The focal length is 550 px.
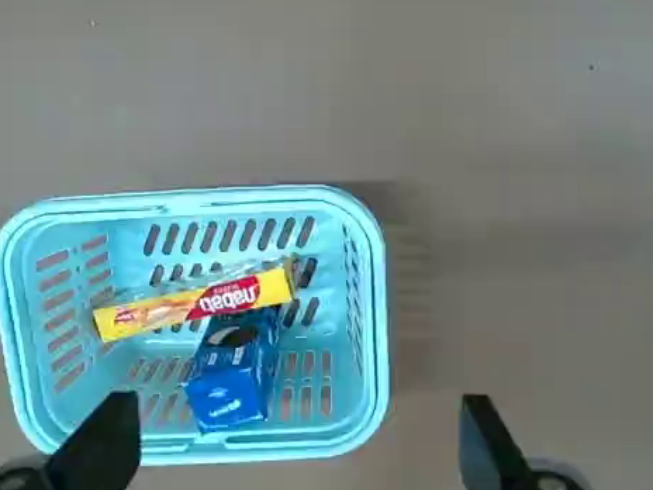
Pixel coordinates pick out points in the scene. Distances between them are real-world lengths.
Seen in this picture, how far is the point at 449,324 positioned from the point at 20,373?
44.0cm

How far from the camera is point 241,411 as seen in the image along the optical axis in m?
0.48

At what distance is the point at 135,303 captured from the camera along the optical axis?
0.54 meters

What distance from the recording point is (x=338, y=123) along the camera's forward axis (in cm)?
59.4

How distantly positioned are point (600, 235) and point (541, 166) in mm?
107

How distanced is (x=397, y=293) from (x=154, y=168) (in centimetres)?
31.0

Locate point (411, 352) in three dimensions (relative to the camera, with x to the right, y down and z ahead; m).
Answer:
(0.101, 0.127, 0.649)

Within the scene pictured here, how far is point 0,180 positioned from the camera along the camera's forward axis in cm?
61.3

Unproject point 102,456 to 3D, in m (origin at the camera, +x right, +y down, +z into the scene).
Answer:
(-0.049, 0.046, 0.121)

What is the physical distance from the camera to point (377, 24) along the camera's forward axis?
0.57 m

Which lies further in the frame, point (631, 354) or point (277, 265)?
point (631, 354)

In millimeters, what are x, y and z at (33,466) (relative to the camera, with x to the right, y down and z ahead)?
(-55, 42, 104)

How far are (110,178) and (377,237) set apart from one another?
0.34 m

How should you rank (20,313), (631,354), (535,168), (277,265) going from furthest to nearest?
(631,354), (535,168), (277,265), (20,313)

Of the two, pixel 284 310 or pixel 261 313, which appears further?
pixel 284 310

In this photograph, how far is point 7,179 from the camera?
0.61 metres

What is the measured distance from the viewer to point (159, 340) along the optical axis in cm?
65.0

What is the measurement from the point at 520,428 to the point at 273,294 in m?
0.36

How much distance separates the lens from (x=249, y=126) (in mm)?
596

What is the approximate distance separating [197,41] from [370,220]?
0.981 feet

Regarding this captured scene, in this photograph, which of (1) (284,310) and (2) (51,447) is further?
(1) (284,310)

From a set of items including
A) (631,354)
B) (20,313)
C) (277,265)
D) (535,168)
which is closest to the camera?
(20,313)

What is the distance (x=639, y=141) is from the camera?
1.939ft
